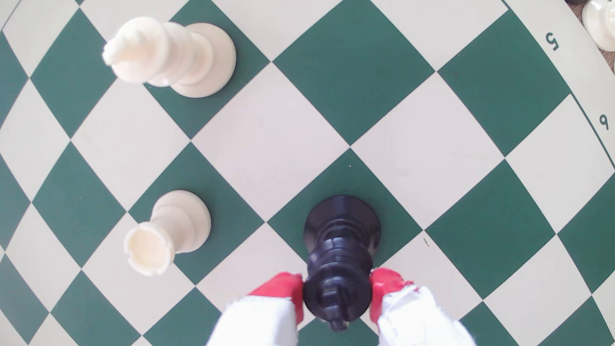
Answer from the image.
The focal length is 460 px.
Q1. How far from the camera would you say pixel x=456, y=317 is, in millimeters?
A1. 153 mm

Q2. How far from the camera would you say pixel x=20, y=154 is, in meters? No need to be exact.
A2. 0.16 m

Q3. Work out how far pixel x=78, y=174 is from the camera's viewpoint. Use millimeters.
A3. 155 mm

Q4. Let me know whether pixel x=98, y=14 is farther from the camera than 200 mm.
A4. no

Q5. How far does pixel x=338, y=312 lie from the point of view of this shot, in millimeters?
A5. 103 mm

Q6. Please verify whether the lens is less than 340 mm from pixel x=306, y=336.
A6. yes

